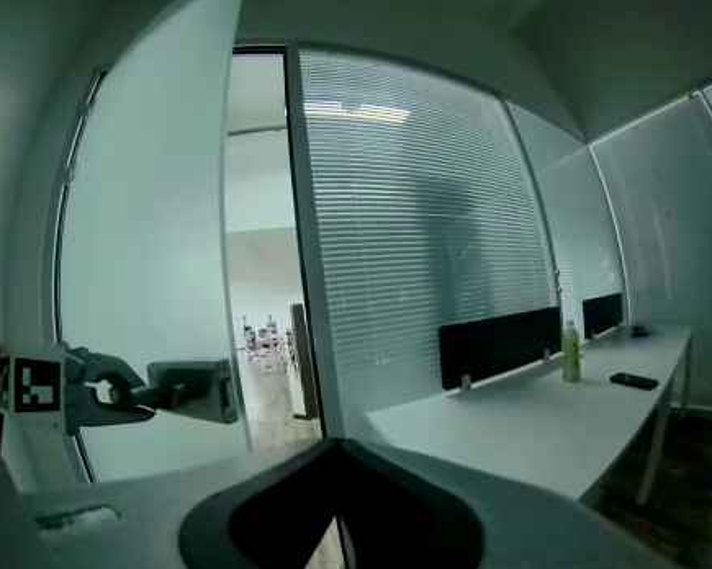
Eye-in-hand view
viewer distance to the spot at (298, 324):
270.7 centimeters
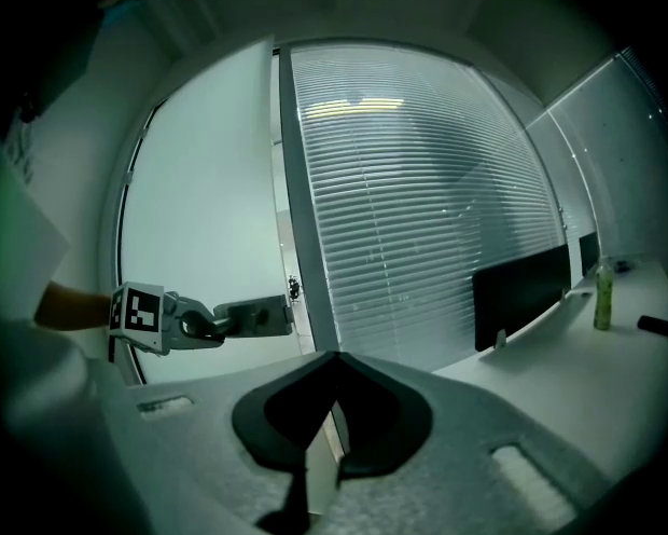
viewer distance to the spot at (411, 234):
39.9 centimeters
